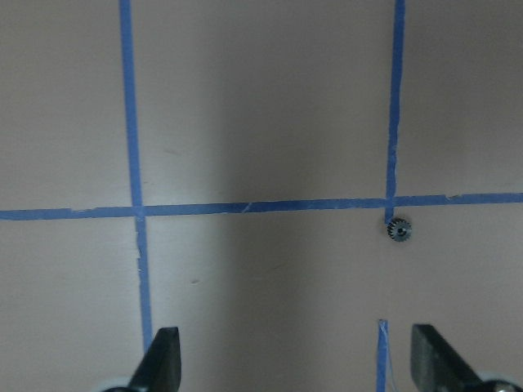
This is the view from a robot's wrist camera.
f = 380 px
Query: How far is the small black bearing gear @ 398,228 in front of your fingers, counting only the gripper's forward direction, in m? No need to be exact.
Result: approx. 0.20 metres
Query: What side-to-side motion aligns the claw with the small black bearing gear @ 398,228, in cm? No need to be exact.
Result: 11 centimetres to the right
